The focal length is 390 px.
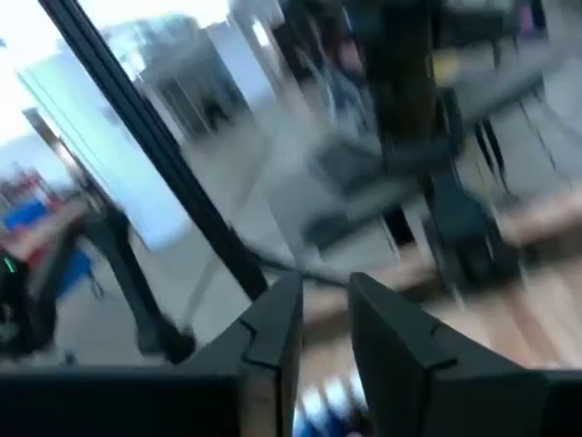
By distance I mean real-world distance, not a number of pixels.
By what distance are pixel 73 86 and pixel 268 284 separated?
13.295 ft

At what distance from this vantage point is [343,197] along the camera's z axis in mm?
1056

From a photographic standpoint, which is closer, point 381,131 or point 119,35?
point 381,131

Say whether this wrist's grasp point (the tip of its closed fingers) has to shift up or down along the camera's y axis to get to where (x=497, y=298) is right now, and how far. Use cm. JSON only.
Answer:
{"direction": "down", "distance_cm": 10.8}

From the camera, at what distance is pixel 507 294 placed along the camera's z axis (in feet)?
2.047

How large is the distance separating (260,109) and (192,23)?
1.336m

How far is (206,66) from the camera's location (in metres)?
5.070

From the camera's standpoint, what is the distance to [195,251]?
3.870m

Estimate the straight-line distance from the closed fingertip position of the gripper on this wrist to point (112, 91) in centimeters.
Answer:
55.0

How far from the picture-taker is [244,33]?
16.520 ft

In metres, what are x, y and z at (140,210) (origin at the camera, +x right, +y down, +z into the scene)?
(-1.687, -0.088, 4.387)

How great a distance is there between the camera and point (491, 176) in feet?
4.800

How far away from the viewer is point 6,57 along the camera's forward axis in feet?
12.033

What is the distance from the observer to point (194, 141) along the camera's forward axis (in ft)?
17.554

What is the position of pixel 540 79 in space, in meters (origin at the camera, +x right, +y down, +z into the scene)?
(0.591, -0.329, 0.931)

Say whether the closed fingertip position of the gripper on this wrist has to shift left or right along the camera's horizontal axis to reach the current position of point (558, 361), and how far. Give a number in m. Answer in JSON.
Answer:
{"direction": "right", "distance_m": 0.331}

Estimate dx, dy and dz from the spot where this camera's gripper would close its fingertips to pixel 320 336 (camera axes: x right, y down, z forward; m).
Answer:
(0.046, 0.205, 0.637)

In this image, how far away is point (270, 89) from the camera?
531.7 centimetres

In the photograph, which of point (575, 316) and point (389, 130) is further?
point (575, 316)

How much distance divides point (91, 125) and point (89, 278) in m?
1.633

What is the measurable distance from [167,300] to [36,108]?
2.394m

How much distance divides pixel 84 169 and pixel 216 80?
6.679ft

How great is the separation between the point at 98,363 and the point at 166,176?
2.892m

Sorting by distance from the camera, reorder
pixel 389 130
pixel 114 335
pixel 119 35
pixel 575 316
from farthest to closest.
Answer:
pixel 119 35 → pixel 114 335 → pixel 575 316 → pixel 389 130

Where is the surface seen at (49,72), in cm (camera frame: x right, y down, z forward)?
(-235.3, -142.1, 379.1)

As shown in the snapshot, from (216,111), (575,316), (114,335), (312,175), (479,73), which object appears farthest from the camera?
(216,111)

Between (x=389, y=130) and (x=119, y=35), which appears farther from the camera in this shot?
(x=119, y=35)
